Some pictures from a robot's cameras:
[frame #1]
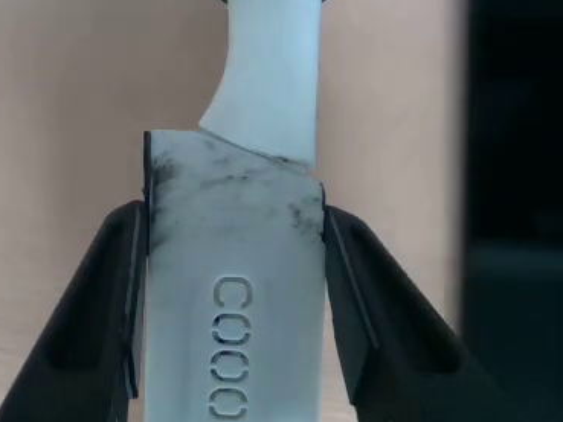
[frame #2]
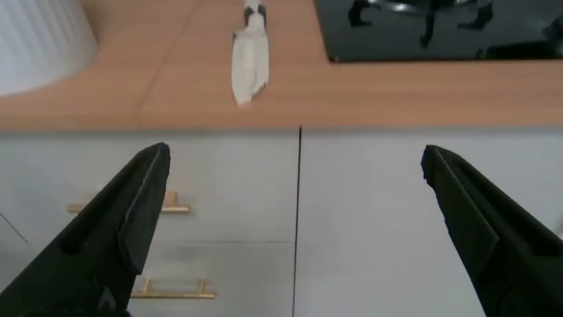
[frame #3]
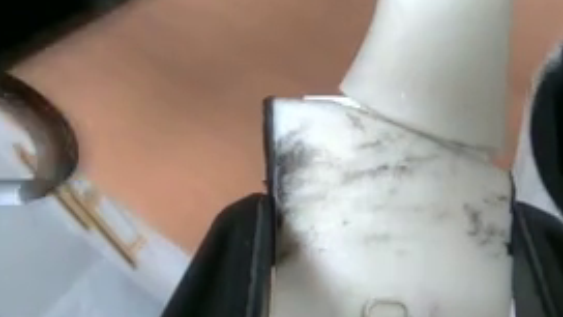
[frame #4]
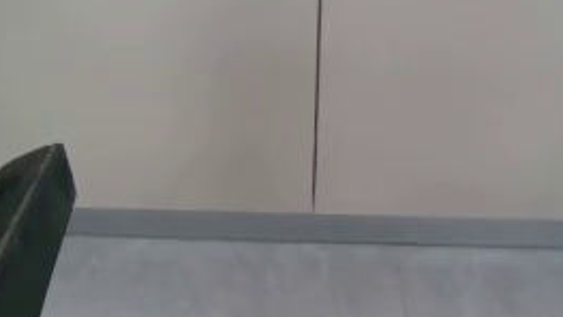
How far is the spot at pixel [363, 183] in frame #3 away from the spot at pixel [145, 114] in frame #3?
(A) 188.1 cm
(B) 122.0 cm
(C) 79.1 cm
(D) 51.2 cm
D
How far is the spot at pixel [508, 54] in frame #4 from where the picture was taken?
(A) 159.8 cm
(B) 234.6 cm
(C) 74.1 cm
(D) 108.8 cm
C
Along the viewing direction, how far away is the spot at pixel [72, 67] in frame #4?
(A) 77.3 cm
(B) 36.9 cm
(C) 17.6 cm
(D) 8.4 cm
A
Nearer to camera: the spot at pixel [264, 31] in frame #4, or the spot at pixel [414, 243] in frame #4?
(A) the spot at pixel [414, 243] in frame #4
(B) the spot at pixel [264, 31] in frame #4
B
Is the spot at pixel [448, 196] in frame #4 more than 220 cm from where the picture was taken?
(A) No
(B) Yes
A
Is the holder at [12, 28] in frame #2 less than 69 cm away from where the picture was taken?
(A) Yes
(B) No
A
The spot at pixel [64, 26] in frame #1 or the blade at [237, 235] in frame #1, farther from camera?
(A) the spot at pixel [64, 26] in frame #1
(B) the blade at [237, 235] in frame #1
A
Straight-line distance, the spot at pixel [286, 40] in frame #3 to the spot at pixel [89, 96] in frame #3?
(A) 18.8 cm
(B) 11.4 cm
A
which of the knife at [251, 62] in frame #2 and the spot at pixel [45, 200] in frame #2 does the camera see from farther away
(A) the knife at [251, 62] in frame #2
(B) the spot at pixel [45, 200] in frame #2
B
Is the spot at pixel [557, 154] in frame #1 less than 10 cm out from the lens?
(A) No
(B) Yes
A
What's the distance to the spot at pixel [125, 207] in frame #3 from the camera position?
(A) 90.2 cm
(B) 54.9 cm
B
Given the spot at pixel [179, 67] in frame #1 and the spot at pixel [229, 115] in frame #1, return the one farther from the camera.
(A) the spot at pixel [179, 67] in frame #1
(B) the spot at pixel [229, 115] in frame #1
A
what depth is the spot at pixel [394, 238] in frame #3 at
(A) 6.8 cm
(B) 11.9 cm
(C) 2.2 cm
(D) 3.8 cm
B
